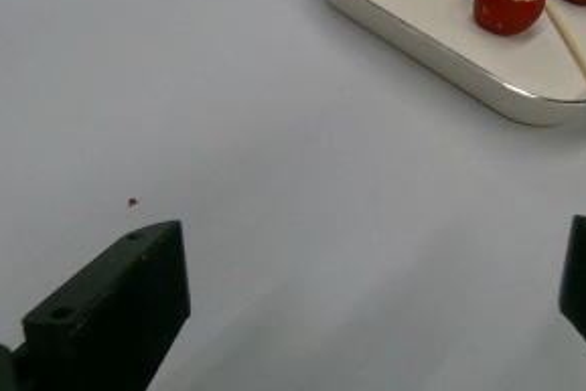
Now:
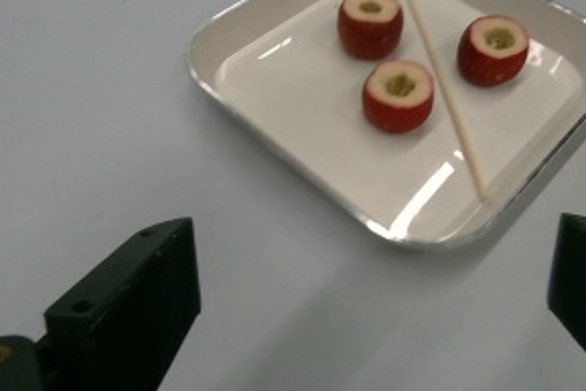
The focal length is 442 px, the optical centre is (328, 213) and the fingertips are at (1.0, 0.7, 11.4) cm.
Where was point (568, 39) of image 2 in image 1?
out of view
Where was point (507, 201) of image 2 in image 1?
out of view
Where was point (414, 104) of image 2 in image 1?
out of view
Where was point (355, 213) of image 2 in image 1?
[488, 77]
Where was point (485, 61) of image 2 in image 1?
out of view
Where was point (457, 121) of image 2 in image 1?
[561, 29]
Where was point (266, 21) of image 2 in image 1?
out of view
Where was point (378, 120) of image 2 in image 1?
[492, 19]
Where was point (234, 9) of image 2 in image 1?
out of view
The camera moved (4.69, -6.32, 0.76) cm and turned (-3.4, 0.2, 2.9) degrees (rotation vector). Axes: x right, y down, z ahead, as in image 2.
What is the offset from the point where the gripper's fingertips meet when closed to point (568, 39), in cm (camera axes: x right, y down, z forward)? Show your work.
Match in image 1: out of view, so can't triangulate
Depth ~ 20.8 cm
Right of the camera ~ 11.4 cm
Down from the camera ~ -8.3 cm
Offset = (right, down, depth) - fingertips = (11.4, -8.3, 20.8) - (1.0, 0.7, 11.4) = (10.4, -9.0, 9.4) cm
Would closing now pinch that exact spot? no
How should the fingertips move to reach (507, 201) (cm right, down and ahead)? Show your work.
Match in image 1: out of view, so can't triangulate
Depth ~ 15.2 cm
Right of the camera = (x - centre x) * depth / focal length = (507 - 328) * 15.2 / 442 = 6.2 cm
Down from the camera = (y - centre y) * depth / focal length = (201 - 213) * 15.2 / 442 = -0.4 cm
Offset = (right, down, depth) - fingertips = (6.2, -0.4, 15.2) - (1.0, 0.7, 11.4) = (5.2, -1.1, 3.8) cm
Would closing now pinch that exact spot? no
